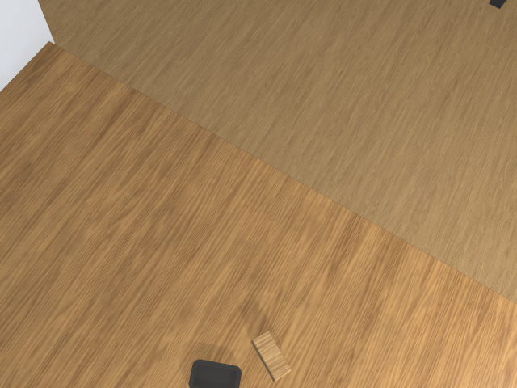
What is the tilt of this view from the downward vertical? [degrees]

23

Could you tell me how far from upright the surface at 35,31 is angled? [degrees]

0

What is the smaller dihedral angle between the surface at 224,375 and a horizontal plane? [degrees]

0

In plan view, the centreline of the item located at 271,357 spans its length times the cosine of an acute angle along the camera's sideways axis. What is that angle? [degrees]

59

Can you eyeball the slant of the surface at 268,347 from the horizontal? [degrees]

0

